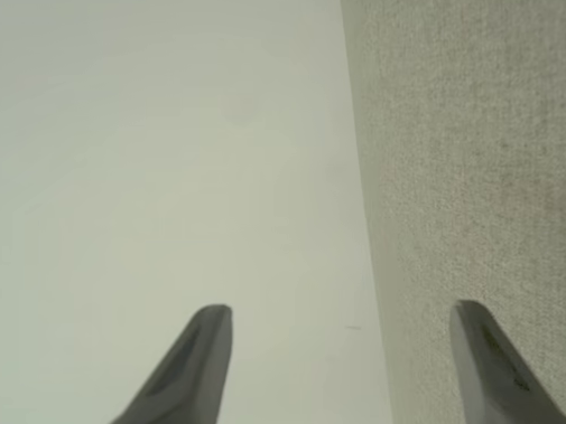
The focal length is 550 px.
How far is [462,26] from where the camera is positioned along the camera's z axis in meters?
0.218

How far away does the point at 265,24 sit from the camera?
0.540m

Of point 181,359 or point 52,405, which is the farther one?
point 52,405

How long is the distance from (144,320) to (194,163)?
0.588ft

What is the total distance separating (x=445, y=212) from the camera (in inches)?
10.27

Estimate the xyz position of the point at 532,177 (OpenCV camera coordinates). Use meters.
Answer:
(0.083, -0.012, 0.174)

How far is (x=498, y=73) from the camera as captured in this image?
0.636 ft

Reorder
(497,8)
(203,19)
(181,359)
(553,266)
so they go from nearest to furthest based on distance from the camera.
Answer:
(181,359) < (553,266) < (497,8) < (203,19)

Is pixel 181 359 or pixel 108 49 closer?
pixel 181 359

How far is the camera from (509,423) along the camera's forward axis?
7.2 cm

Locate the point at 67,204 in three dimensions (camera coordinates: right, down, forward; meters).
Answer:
(-0.209, -0.006, 0.567)

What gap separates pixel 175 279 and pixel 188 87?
0.644ft

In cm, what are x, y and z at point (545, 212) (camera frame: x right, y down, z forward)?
(8.6, 0.0, 17.2)

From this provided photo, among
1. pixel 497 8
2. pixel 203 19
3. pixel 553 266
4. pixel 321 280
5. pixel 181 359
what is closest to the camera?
pixel 181 359

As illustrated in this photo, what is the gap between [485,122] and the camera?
207mm

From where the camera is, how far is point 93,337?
0.603 meters

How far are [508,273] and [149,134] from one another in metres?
0.426

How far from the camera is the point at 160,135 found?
0.558 metres

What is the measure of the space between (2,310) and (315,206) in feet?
1.106

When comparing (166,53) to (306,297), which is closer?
(166,53)

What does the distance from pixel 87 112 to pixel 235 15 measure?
166 millimetres

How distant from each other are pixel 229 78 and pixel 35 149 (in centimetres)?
19.4

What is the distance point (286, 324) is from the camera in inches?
24.36
